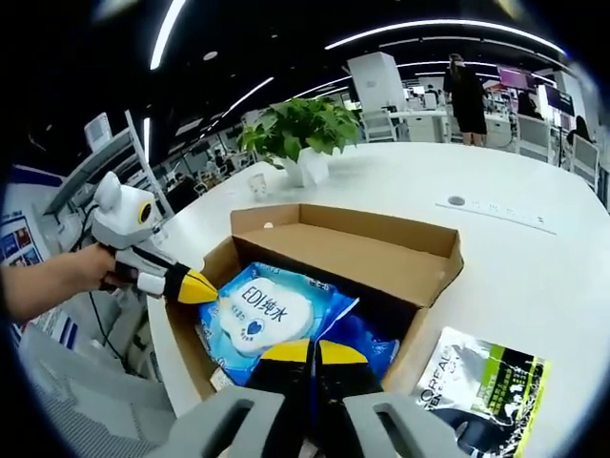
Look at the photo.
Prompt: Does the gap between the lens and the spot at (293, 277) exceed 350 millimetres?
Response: No.

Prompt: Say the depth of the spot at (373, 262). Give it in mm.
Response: 202 millimetres.

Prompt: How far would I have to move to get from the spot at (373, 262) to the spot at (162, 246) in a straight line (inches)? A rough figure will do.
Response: 37 inches.

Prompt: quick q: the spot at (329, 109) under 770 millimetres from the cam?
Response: Yes.

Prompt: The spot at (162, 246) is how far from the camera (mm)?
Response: 751 millimetres.

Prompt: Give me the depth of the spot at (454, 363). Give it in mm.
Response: 139 millimetres.

